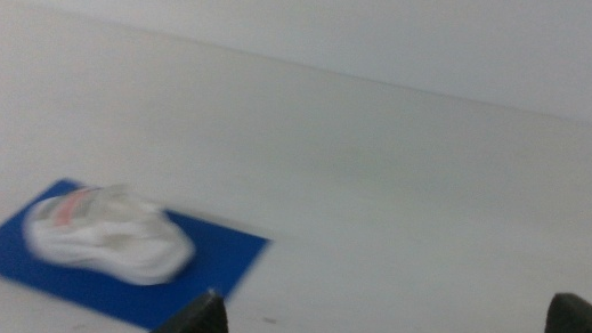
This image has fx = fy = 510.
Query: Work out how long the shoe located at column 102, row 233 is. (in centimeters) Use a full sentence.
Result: Measured along its longest side, the shoe located at column 102, row 233 is about 12.1 centimeters.
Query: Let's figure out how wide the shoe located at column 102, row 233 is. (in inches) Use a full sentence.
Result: The real-world width of the shoe located at column 102, row 233 is close to 2.4 inches.
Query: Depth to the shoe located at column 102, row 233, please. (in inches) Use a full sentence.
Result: The z-distance from the camera to the shoe located at column 102, row 233 is 13.5 inches.
